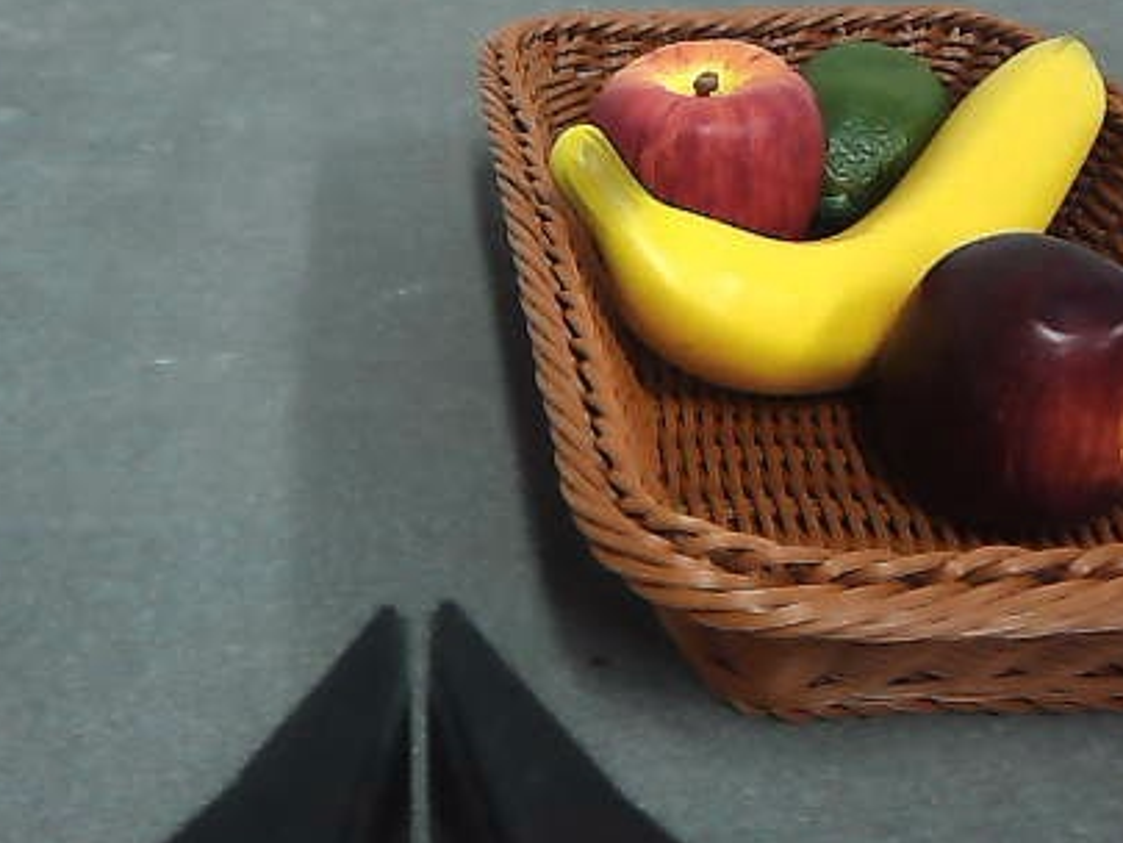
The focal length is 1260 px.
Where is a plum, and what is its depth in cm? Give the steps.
Position in the image: (1030, 381)
Opposite edges: (962, 519), (1094, 254)
Span in pixels = √((1094 − 962)² + (519 − 254)²) = 296 px
Real span ≈ 6.5 cm
Depth = focal length × real span ÷ span in pixels = 1260 × 6.5 ÷ 296 = 27.7 cm
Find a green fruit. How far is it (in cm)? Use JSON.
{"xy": [872, 120], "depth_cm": 37.9}
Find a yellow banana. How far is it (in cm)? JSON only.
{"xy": [844, 242], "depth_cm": 32.7}
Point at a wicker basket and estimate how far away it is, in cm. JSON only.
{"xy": [816, 572], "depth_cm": 21.0}
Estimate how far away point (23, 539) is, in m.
0.303
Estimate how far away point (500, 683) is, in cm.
10.4
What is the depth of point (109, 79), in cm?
55.0
